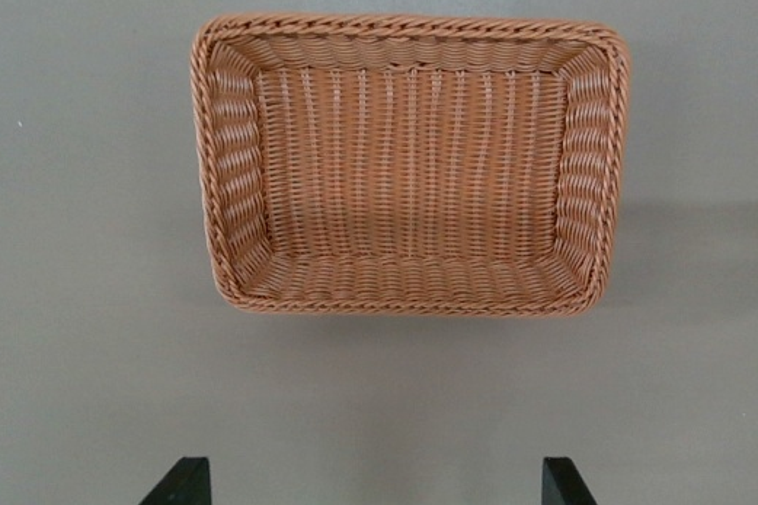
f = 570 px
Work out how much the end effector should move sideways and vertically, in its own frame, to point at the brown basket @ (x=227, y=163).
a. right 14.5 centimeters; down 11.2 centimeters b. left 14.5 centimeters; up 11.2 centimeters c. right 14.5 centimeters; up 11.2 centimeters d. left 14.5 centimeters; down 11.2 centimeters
b. left 14.5 centimeters; up 11.2 centimeters
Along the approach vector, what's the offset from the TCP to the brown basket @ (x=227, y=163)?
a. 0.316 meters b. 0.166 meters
a. 0.316 meters
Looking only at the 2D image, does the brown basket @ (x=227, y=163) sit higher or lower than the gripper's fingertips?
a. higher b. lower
a. higher
